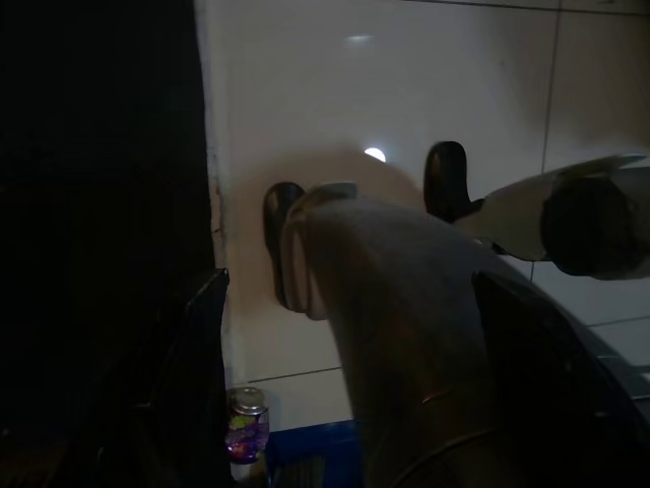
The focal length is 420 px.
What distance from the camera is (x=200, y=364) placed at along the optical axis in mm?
91

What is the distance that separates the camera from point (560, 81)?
654 mm

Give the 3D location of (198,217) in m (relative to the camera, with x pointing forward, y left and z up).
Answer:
(0.564, 0.175, 0.033)

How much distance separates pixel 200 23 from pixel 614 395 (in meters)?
0.584

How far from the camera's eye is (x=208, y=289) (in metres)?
0.099

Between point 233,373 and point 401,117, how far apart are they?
0.466 meters

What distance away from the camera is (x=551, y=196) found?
1.121ft

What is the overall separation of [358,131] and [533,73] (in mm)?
300

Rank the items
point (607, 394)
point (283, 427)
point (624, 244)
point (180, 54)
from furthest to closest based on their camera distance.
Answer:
point (283, 427), point (180, 54), point (624, 244), point (607, 394)

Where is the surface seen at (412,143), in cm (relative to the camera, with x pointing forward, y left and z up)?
(61.4, -12.7, 14.5)

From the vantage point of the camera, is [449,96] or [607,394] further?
[449,96]

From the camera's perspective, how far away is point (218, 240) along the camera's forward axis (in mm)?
586

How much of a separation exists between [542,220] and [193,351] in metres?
0.346

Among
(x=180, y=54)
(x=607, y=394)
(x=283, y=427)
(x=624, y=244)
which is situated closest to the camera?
(x=607, y=394)

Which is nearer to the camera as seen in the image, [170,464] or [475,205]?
[170,464]

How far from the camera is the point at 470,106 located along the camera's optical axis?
0.616 meters

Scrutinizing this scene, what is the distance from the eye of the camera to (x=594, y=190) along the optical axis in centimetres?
30.2

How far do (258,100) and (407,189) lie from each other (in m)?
0.256

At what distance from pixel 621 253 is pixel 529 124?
1.383 ft

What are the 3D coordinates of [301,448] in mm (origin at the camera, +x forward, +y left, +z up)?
(714, 45, -360)

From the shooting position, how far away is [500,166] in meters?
0.647

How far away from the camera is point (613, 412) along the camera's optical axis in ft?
0.219

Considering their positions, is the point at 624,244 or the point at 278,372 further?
the point at 278,372
